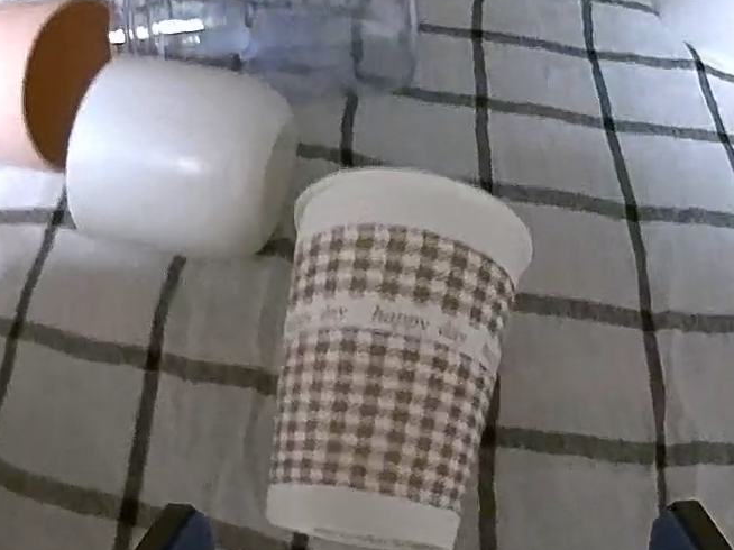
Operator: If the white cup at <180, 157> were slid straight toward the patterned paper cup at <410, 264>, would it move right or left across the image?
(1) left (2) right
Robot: 2
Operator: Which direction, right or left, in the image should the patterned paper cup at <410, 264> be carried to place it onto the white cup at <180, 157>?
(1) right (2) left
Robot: 2
